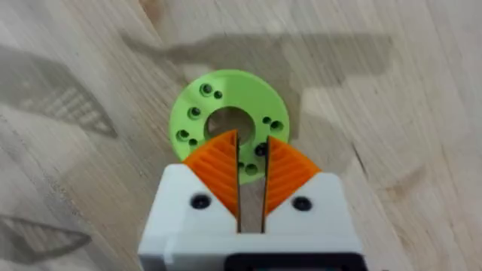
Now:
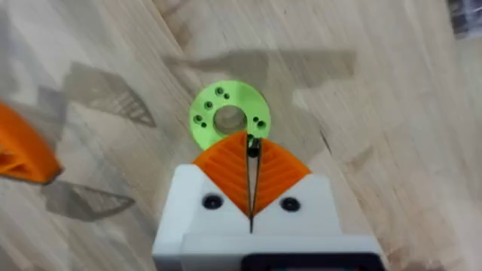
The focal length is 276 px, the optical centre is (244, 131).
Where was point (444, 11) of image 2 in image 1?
out of view
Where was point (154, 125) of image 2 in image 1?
[115, 133]
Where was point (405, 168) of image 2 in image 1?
[467, 196]
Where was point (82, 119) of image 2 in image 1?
[10, 125]
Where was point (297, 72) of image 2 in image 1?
[323, 60]
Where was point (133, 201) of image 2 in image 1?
[88, 238]
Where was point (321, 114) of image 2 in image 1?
[355, 120]
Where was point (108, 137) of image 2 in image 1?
[50, 151]
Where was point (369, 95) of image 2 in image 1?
[424, 94]
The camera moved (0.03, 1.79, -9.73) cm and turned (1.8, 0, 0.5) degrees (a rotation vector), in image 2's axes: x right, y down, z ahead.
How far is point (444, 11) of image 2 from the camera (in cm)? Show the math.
Same point in image 1: out of view, so can't triangulate
Depth ≈ 30.5 cm
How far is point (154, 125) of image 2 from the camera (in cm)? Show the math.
Same point in image 1: (115, 133)
Lens distortion: small
With the camera's turn undone = (115, 133) rotated by (-1.8, 0, -0.5) degrees = (115, 143)
Disparity in x = 115 - 154 = -39 px
Pixels from centre = 115 - 244 = -129 px
Depth = (focal length × move right - pixels from centre × move ahead) / disparity = (276 × 0.03 - (-129) × (-9.73)) / (-39) = (8.28 - 1255.17) / (-39) = -1246.89 / (-39) = 32.0 cm
